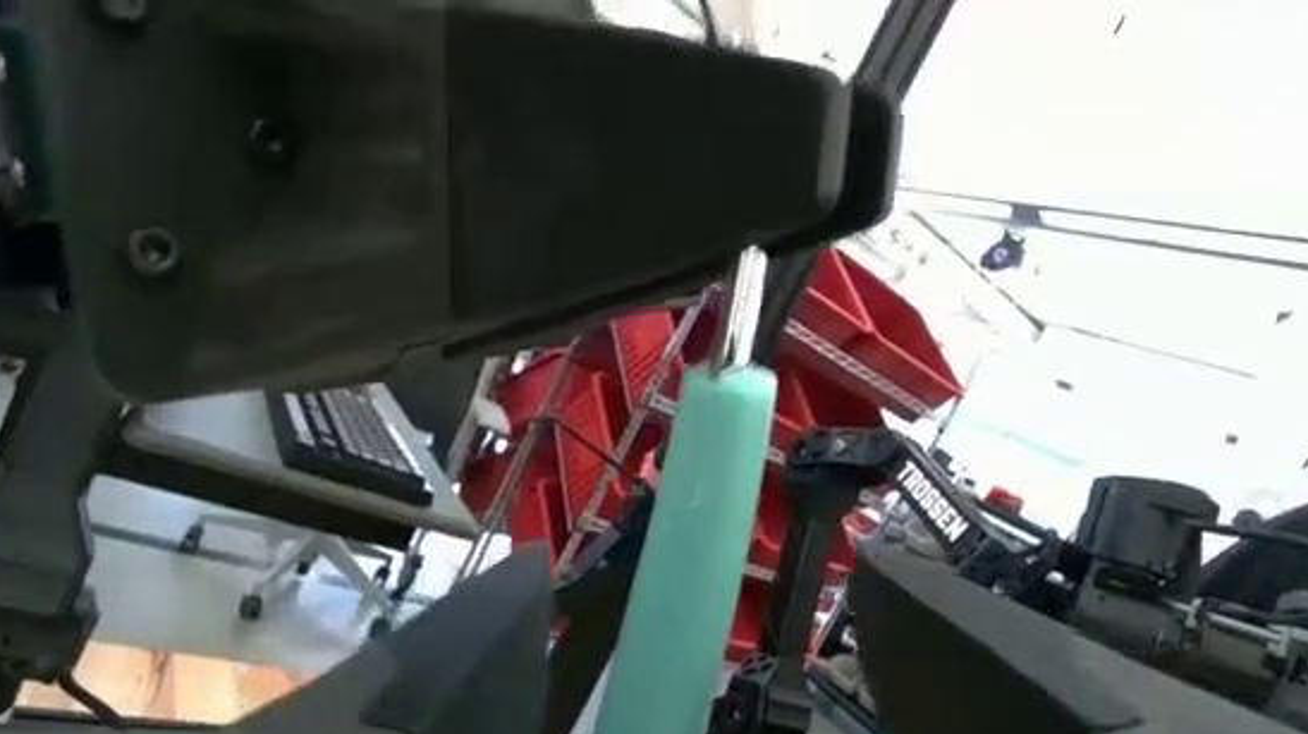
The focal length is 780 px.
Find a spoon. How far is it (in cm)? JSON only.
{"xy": [687, 575], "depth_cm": 8.1}
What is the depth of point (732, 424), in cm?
7.8
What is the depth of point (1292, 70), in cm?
328.9
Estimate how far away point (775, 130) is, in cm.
7.1
